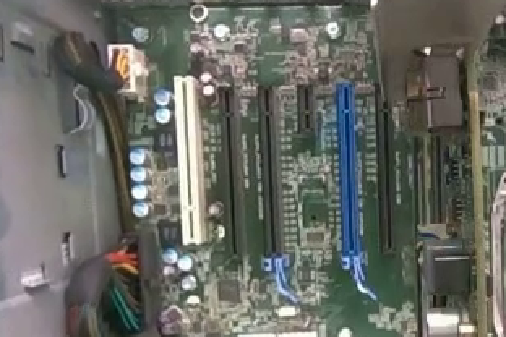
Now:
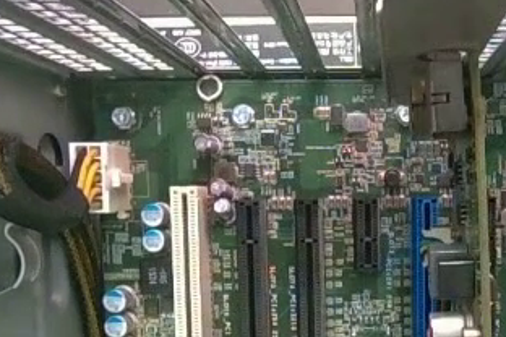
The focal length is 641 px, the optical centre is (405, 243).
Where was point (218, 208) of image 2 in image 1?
[206, 91]
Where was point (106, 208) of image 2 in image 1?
[132, 88]
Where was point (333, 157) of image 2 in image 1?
[283, 60]
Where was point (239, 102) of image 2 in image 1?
[218, 23]
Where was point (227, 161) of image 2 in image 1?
[211, 63]
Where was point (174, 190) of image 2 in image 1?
[176, 79]
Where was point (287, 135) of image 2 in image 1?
[252, 45]
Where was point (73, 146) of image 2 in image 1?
[110, 47]
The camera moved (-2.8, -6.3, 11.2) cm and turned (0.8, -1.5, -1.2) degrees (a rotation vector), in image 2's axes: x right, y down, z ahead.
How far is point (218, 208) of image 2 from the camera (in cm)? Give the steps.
In image 1: (206, 91)
Lens distortion: small
Corrected for the turn = (206, 91) rotated by (-0.8, 1.5, 1.2) degrees = (228, 98)
Parallax in y = 98 − 208 = -110 px
Pixels from centre = 98 − 243 = -145 px
Depth = (focal length × move down − pixels from centre × move ahead) / parallax = (641 × (-6.3) − (-145) × 11.2) / (-110) = (-4038.3 − (-1624)) / (-110) = -2414.3 / (-110) = 21.9 cm
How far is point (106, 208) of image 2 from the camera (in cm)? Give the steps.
In image 1: (132, 88)
Lens distortion: small
Corrected for the turn = (132, 88) rotated by (-0.8, 1.5, 1.2) degrees = (156, 94)
Parallax in y = 94 − 208 = -114 px
Pixels from centre = 94 − 243 = -149 px
Depth = (focal length × move down − pixels from centre × move ahead) / parallax = (641 × (-6.3) − (-149) × 11.2) / (-114) = (-4038.3 − (-1668.8)) / (-114) = -2369.5 / (-114) = 20.8 cm
